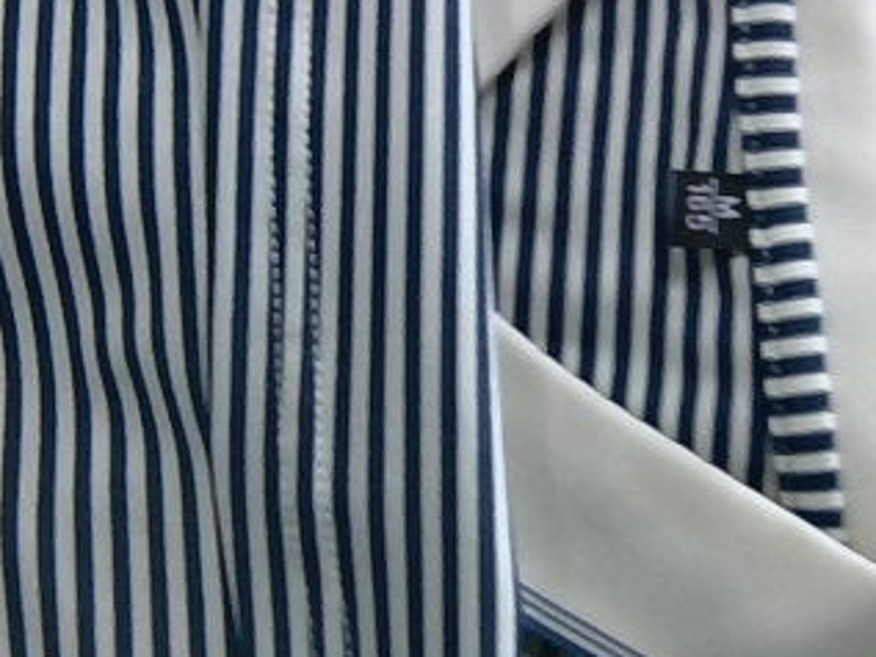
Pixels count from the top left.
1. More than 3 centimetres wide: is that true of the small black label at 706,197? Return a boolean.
false
